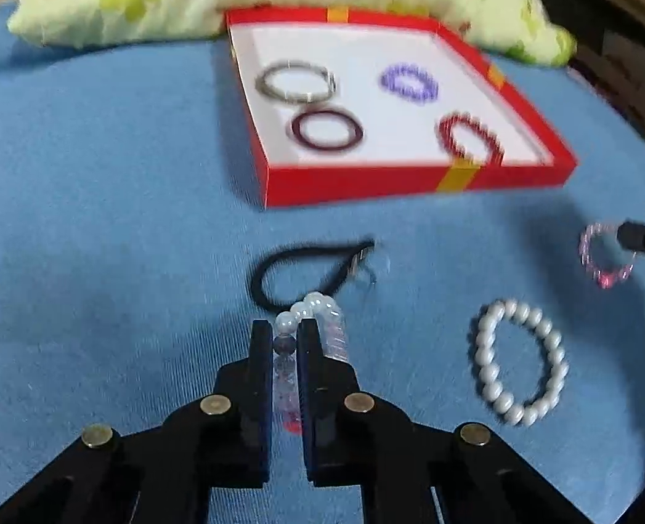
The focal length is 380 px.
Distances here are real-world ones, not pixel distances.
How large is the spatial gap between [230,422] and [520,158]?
1.017 ft

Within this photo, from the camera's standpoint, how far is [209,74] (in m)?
0.292

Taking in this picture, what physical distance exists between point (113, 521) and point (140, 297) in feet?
0.429

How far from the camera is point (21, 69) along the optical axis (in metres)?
0.275

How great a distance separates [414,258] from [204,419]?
16.0cm

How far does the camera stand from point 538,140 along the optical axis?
0.300 meters

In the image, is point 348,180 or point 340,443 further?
point 348,180

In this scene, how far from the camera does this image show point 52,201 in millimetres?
190

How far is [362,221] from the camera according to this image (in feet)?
0.719

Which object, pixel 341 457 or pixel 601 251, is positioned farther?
pixel 601 251

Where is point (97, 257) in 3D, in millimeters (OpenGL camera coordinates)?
(-119, 1, -176)

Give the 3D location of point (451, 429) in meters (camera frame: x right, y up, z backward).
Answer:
(0.062, -0.079, -0.159)

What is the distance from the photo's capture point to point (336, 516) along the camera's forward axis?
0.432 feet

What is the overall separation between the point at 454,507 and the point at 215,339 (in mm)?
129

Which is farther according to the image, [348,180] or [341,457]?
[348,180]

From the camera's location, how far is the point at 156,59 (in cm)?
30.2

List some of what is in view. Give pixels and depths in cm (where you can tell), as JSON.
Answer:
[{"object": "pearl-and-pink bead bracelet", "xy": [322, 313]}, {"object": "red box", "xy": [421, 184], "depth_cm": 22.8}, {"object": "black cord", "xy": [310, 270]}, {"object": "white pearl bracelet", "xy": [522, 366]}]

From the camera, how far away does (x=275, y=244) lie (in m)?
0.201
